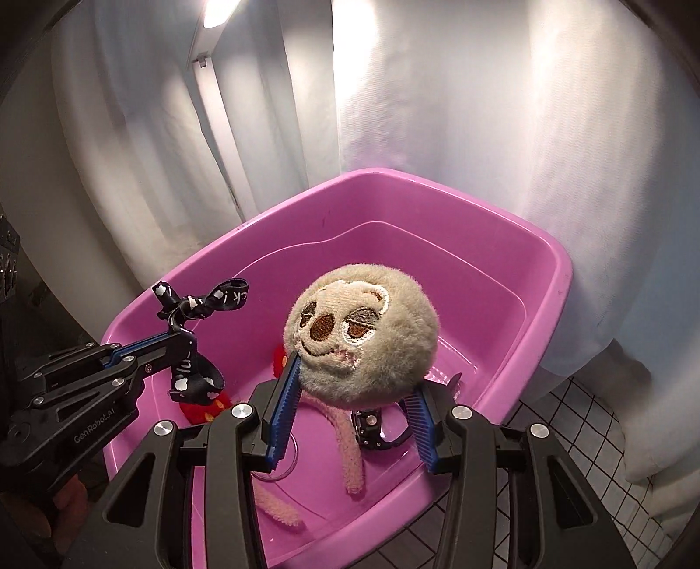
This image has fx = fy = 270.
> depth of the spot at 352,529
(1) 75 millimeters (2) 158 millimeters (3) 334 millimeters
(1) 75 millimeters
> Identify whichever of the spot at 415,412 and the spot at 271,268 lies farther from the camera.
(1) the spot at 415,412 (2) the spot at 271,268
(2) the spot at 271,268
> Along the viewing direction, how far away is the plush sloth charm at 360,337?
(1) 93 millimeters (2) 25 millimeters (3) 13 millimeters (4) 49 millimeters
(1) 93 millimeters
